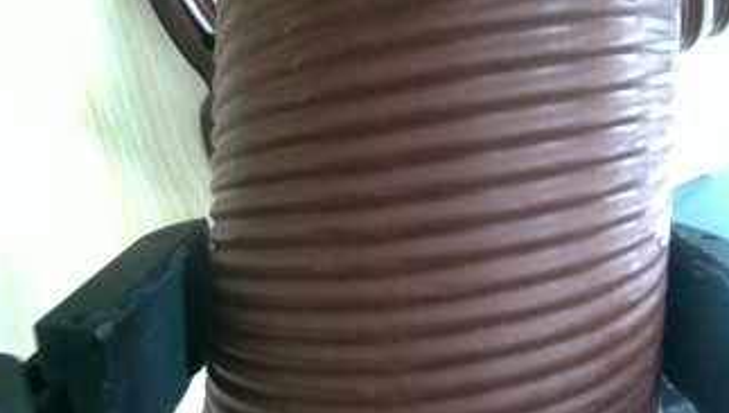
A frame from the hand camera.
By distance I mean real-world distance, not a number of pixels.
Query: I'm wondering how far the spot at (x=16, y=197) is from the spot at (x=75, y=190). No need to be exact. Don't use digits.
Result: twenty-one millimetres
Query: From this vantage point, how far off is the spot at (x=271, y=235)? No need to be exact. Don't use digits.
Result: sixty-two millimetres
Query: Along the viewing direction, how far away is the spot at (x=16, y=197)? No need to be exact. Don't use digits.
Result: one hundred thirty-eight millimetres
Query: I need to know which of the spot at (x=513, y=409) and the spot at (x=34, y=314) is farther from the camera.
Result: the spot at (x=34, y=314)
